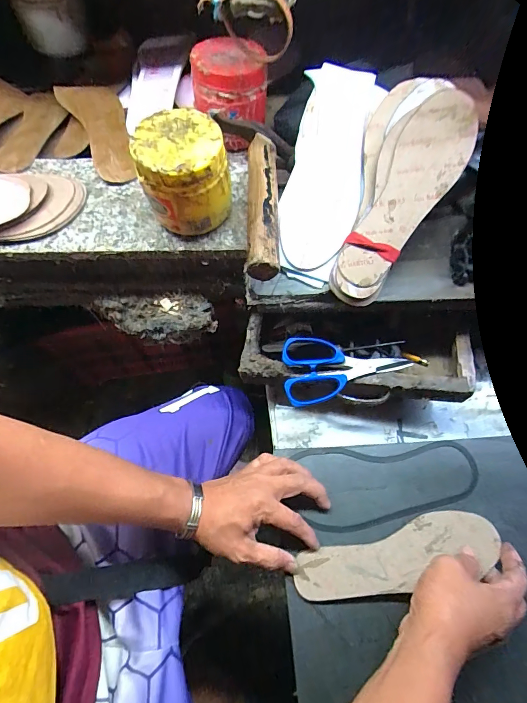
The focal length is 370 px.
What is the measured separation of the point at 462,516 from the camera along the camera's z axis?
43.6cm

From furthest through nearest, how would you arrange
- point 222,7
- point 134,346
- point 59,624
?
1. point 134,346
2. point 59,624
3. point 222,7

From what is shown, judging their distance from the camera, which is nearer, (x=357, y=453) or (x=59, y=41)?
(x=357, y=453)

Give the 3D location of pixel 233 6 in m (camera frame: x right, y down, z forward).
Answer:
(-0.027, -0.305, 0.325)

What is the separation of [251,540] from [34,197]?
0.478m

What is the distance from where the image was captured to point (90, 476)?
1.125 ft

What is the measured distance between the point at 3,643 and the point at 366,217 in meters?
0.495

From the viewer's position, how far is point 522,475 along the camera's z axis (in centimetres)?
46.5

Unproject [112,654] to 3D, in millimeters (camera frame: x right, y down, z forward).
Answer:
(-174, 349, 425)

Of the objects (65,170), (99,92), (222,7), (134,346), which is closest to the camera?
(222,7)

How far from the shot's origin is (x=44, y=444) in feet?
1.075

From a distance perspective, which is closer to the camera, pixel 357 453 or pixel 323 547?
pixel 323 547

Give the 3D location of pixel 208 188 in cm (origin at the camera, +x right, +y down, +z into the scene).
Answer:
(-5.6, -16.7, 37.8)

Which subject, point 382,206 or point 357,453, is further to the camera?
point 357,453

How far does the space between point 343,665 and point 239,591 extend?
0.491m

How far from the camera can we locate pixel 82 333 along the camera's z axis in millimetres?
791

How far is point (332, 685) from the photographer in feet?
1.263

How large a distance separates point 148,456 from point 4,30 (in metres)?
0.656

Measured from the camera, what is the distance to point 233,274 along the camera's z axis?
465mm

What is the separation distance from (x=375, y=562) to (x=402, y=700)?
15.7 cm

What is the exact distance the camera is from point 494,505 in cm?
45.8

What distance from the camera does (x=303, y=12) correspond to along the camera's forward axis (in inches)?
17.12

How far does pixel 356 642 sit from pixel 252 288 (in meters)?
0.405
